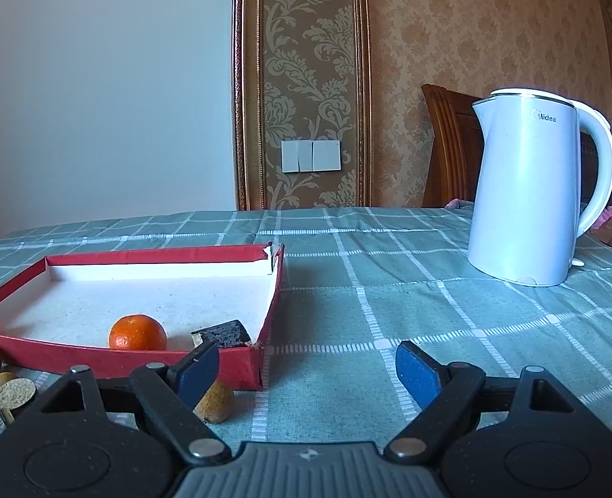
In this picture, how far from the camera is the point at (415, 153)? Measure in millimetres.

That's 1108 mm.

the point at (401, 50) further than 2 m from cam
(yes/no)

no

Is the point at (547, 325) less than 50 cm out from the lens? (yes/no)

yes

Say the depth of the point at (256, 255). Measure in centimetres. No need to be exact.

About 37 cm from the camera.

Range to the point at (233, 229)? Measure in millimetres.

579 mm or so.

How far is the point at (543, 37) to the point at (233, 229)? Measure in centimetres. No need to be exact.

About 180 cm.

